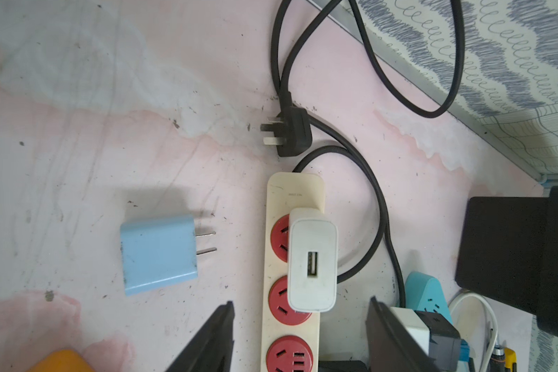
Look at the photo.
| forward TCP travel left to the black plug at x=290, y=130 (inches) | 4.9 |
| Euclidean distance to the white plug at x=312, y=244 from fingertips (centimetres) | 3.5 |
